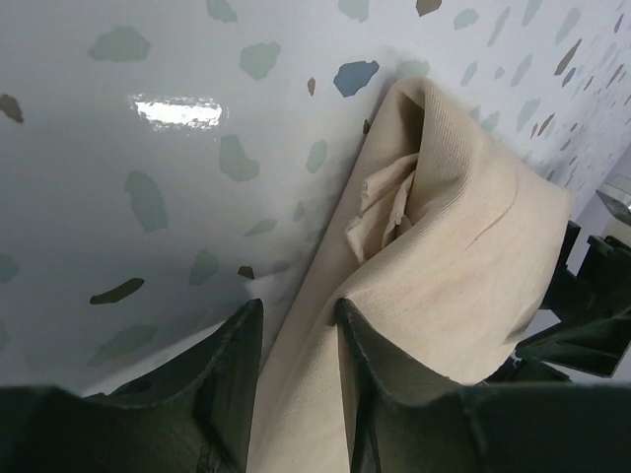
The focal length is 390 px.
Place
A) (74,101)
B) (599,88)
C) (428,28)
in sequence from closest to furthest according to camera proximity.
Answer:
(74,101), (428,28), (599,88)

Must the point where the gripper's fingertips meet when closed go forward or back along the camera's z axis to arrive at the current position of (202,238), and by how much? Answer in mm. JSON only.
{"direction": "back", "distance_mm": 32}

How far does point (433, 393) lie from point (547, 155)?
13.47 inches

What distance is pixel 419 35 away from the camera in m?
0.132

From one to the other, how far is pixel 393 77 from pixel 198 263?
0.093 m

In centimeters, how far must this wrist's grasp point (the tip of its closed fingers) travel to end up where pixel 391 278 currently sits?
3.7

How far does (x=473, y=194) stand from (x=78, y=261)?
14.0cm

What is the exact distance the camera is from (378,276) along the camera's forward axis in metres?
0.146

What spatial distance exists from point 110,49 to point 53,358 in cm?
8.2

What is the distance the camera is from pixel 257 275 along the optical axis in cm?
14.5

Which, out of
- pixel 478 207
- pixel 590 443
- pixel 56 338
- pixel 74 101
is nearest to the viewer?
pixel 590 443

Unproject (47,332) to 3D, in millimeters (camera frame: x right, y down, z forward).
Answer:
(-70, 24, 98)

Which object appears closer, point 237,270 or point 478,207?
point 237,270

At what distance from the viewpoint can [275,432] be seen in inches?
6.35

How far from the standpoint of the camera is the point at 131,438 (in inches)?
1.83

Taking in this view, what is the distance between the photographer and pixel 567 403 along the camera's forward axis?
3.3 centimetres

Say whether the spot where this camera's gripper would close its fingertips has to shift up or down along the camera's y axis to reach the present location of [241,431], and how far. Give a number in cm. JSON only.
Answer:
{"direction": "down", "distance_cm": 2.5}

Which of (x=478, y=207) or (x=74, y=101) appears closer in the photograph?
(x=74, y=101)

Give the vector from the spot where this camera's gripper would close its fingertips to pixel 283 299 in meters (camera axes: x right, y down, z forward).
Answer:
(-0.008, 0.001, 0.018)

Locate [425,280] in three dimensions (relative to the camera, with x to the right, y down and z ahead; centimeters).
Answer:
(4.5, 1.8, 16.8)

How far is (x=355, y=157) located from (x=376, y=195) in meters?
0.017

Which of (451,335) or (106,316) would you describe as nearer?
(106,316)

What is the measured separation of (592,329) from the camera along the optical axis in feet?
1.077

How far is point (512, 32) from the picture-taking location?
175 millimetres

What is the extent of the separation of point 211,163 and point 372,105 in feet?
0.209

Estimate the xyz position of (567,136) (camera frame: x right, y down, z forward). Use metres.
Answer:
(0.225, -0.095, 0.349)

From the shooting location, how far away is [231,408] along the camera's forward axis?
8.6 centimetres
